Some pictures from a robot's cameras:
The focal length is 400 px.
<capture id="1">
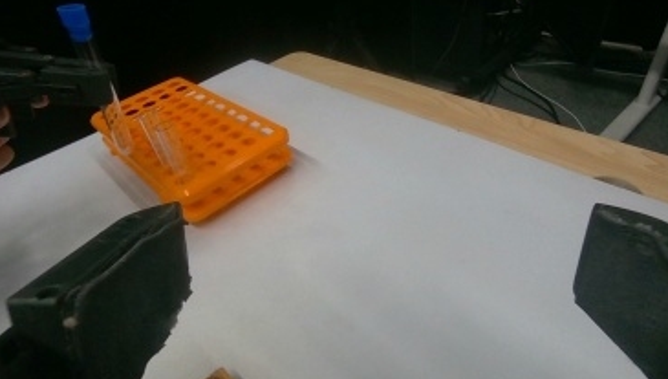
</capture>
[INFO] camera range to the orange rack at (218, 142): 15 inches
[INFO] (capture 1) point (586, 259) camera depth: 3 inches
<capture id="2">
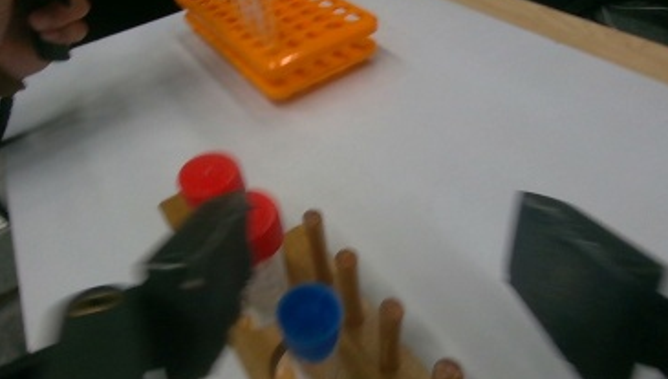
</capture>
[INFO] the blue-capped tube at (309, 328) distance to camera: 4 inches
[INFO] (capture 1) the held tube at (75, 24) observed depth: 10 inches
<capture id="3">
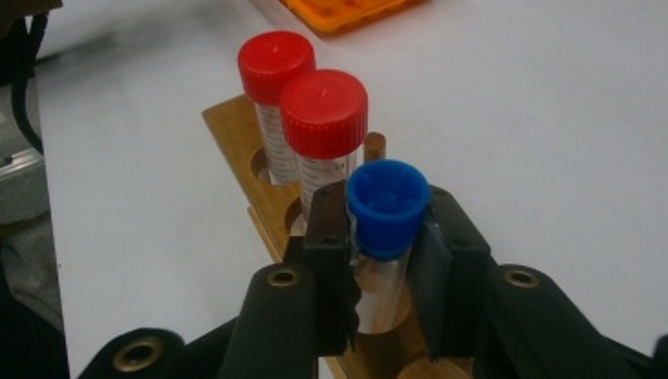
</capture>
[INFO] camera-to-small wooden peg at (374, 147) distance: 6 inches
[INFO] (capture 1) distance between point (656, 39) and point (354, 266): 82 inches
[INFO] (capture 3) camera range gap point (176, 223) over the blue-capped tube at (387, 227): 6 inches
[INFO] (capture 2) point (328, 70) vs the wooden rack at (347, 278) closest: the wooden rack at (347, 278)
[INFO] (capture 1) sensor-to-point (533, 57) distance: 75 inches
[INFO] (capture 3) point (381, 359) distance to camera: 4 inches
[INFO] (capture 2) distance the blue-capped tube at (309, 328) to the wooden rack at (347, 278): 3 inches
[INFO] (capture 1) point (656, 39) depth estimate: 67 inches
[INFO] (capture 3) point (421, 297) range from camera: 3 inches
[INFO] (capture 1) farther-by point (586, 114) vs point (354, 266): 47 inches
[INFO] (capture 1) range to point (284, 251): 13 inches
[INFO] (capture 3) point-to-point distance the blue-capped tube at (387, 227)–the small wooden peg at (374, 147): 3 inches
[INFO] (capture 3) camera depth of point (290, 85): 4 inches
